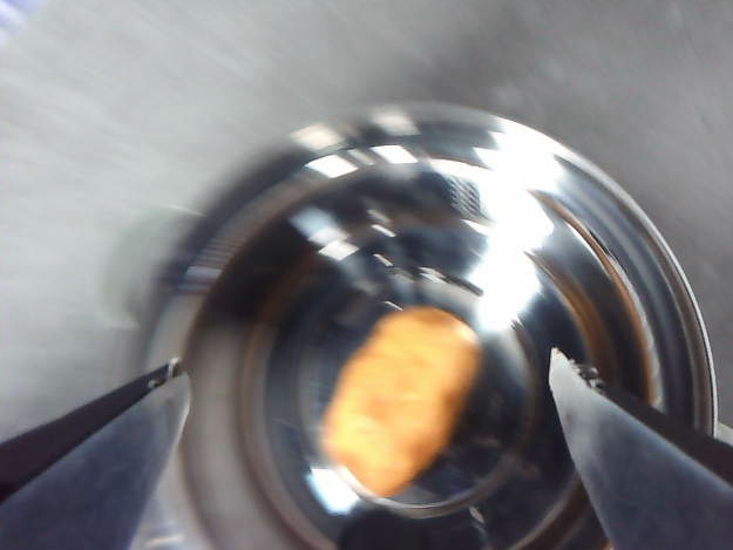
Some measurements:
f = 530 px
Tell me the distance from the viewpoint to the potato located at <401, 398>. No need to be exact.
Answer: approximately 9 inches
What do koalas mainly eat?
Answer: Koalas mainly eat eucalyptus leaves.
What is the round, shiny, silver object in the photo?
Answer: It is a metal bowl or a similar round metal dish.
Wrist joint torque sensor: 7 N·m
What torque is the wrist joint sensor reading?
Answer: The wrist joint torque sensor is reading 7 N·m.
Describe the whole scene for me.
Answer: A shiny metal bowl sits on a grey surface with an orange-brown, oblong item inside it. Two gripper jaws reach in from the lower left and lower right. The picture is blurred, and bright lights reflect off the bowl.
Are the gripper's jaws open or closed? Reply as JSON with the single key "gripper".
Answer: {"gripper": "open"}
